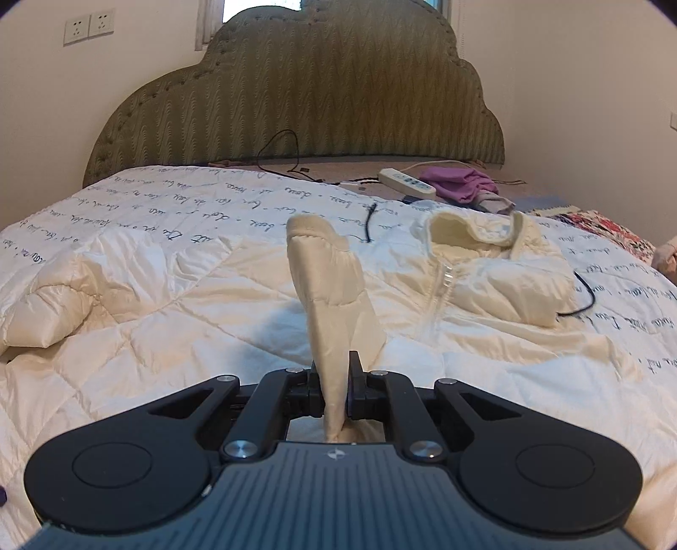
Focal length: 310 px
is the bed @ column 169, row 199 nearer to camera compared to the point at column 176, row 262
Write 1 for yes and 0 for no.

0

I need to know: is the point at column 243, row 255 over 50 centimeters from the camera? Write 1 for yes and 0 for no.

0

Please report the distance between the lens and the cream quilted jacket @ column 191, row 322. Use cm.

The camera is 22.3 centimeters from the cream quilted jacket @ column 191, row 322.

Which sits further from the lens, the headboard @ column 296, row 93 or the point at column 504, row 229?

The headboard @ column 296, row 93, I'd say.

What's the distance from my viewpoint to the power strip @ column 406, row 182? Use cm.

80.8 centimeters, roughly.

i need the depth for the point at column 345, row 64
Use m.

The camera is 0.946 meters from the point at column 345, row 64.

